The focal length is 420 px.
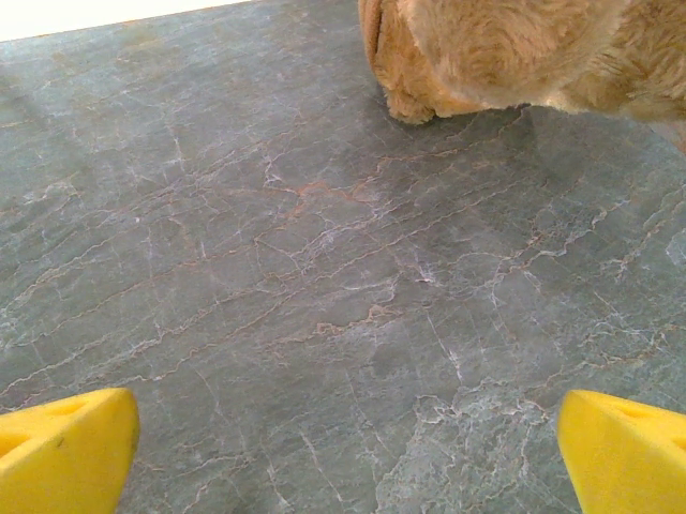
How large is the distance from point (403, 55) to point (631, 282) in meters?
0.157

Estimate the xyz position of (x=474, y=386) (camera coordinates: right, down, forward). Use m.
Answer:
(0.048, 0.050, 0.156)

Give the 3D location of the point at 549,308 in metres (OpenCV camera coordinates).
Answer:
(0.085, 0.023, 0.175)

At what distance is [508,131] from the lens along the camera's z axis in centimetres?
24.9

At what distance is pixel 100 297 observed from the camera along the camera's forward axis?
18.7 centimetres

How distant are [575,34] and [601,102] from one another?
0.071 meters

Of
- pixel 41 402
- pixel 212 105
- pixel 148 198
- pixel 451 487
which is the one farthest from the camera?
pixel 212 105

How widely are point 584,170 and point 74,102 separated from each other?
330 mm

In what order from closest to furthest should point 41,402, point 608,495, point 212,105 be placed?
point 608,495
point 41,402
point 212,105

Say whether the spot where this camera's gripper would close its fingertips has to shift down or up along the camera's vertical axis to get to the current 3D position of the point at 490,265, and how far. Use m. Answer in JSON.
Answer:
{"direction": "up", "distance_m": 0.030}

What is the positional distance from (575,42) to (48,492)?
0.167m

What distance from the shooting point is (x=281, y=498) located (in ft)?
0.445

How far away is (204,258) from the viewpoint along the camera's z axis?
19.8 centimetres

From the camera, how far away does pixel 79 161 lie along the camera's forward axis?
247mm

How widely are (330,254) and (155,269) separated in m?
0.082

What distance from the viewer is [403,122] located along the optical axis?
0.845ft

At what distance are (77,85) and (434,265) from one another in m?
0.291

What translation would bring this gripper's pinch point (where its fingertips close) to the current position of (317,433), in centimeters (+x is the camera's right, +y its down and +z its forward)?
(-1.1, 2.9, 5.5)

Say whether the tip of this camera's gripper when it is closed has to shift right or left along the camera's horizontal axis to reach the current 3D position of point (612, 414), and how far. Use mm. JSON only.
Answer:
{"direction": "right", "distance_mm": 49}

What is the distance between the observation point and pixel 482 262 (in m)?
0.191

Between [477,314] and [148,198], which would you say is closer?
[477,314]

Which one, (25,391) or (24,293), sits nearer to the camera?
(25,391)

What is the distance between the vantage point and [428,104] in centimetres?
24.0

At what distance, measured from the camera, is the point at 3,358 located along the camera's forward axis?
17.0cm

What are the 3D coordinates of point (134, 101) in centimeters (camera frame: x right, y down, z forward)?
(-14.6, -10.5, 28.5)

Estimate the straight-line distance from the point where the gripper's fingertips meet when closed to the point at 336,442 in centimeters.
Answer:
6.1

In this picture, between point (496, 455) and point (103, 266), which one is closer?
point (496, 455)
